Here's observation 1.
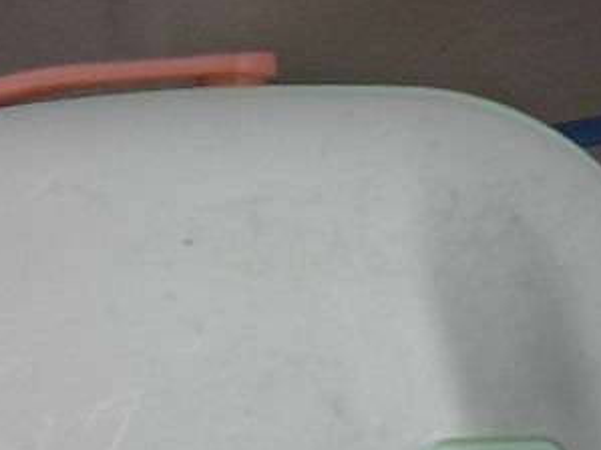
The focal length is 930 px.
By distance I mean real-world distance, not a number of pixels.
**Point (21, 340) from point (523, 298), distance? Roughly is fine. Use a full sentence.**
Between point (21, 340) and point (523, 298), the distance is 9 cm.

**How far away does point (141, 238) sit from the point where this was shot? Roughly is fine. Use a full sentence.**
The depth of point (141, 238) is 17 cm.

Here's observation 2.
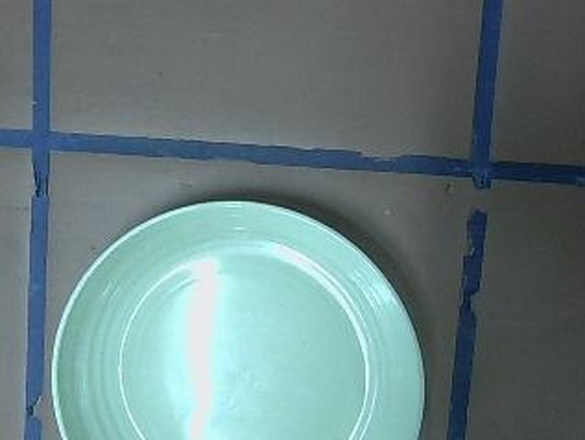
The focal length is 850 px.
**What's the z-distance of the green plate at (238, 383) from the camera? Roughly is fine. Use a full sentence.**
The green plate at (238, 383) lies at roughly 48 cm from the camera.

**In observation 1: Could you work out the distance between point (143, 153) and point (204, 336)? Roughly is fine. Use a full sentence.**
The estimated distance from point (204, 336) to point (143, 153) is 3 cm.

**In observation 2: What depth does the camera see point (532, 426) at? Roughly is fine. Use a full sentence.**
The distance between the camera and point (532, 426) comes out to 48 cm.

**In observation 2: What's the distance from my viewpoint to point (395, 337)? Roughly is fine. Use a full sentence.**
The image puts point (395, 337) at a depth of 47 cm.

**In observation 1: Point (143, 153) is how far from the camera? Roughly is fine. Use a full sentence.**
Relative to the camera, point (143, 153) sits at a depth of 17 cm.

